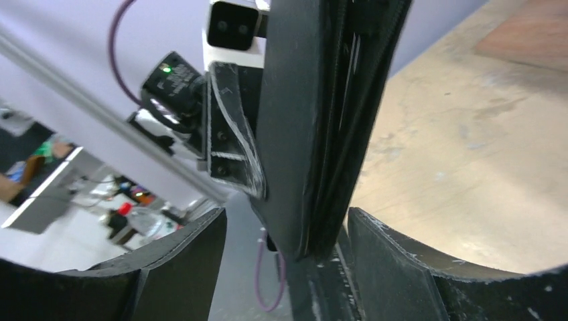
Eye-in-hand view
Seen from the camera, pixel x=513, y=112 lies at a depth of 0.445 m.
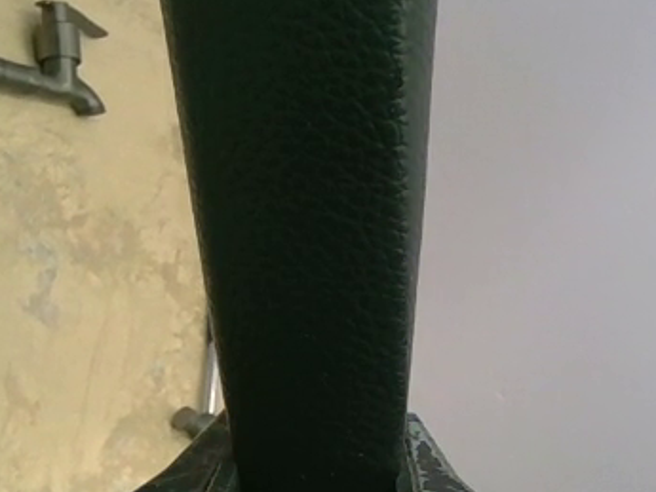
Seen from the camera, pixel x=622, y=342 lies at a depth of 0.712 m.
